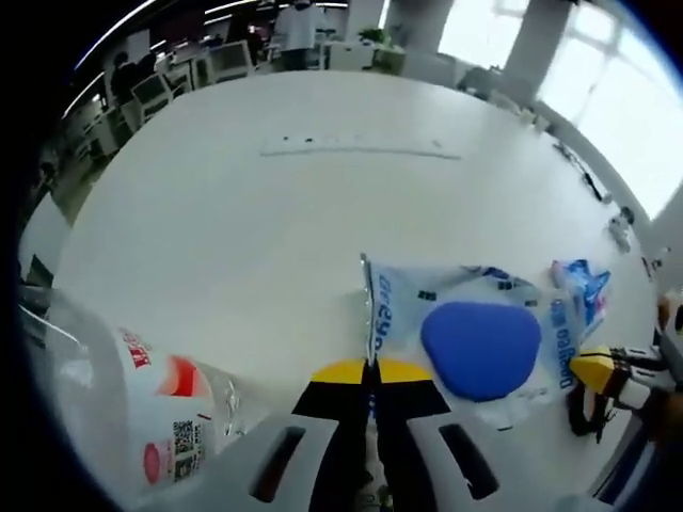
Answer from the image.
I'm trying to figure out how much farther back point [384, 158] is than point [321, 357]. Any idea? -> 12.8 cm
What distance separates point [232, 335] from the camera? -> 13.4 cm
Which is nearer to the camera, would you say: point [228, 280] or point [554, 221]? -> point [228, 280]
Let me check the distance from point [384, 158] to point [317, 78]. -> 46.9 cm
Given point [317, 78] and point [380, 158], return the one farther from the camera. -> point [317, 78]
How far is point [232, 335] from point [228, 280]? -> 4.5 cm
